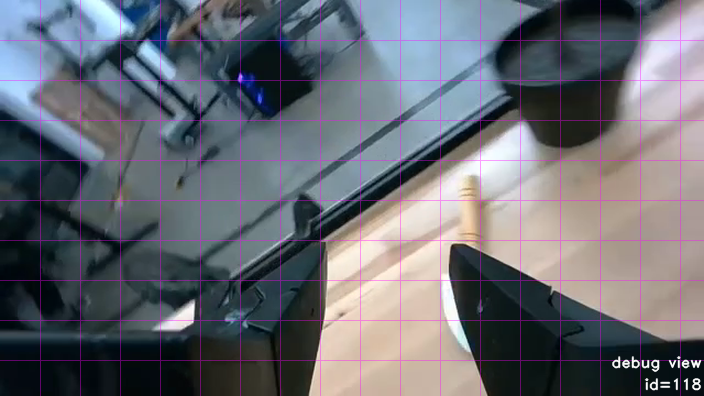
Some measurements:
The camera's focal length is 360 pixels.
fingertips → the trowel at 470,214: 287 mm.
